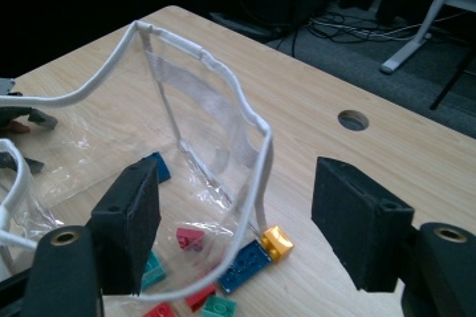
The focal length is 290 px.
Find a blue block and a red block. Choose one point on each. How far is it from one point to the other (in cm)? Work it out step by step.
Blue block: at (252, 260), depth ≈ 32.8 cm
Red block: at (195, 304), depth ≈ 28.8 cm
Gap in the image plane ≈ 7.0 cm
Depth gap = 32.8 − 28.8 = 4.0 cm
Distance = √(gap in the image plane² + depth gap²) = √(7.0² + 4.0²) = 8.1 cm
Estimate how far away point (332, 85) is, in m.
0.530
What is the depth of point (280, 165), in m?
0.421
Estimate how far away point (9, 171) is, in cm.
41.4
